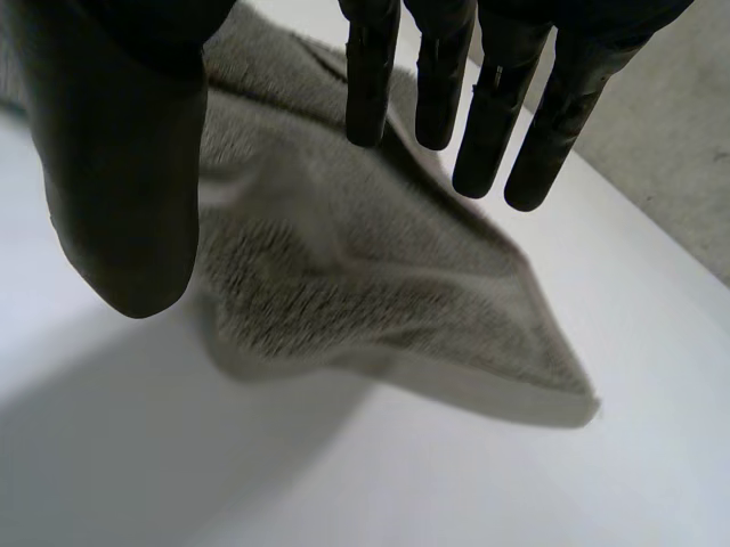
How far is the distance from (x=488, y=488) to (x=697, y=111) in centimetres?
58.3

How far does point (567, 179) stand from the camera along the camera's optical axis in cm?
53.0

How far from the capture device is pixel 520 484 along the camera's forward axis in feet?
0.648

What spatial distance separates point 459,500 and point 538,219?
11.00 inches

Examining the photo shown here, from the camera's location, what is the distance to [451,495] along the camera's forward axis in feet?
0.588

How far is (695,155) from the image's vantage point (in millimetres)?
564

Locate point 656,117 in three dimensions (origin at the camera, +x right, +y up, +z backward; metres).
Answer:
(0.379, 0.195, -0.571)

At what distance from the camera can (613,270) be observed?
1.324 feet

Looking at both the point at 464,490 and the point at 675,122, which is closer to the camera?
the point at 464,490

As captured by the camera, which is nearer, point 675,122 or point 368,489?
point 368,489

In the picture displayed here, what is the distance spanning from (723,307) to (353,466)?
1.830ft

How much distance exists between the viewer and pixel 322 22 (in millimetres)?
471

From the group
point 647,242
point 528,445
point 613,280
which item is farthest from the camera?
point 647,242

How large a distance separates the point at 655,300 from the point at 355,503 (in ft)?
1.243

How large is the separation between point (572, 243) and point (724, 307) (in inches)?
11.19

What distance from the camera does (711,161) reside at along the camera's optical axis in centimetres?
55.8

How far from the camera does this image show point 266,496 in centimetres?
14.8

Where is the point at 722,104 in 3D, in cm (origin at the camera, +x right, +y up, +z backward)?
(43.2, 19.8, -53.2)

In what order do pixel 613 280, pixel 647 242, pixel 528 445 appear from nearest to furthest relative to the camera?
1. pixel 528 445
2. pixel 613 280
3. pixel 647 242

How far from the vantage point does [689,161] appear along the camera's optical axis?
1.870 ft

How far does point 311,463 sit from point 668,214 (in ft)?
2.097

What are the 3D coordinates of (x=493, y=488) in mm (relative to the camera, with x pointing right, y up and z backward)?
(56, -93, -190)

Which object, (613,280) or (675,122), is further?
(675,122)
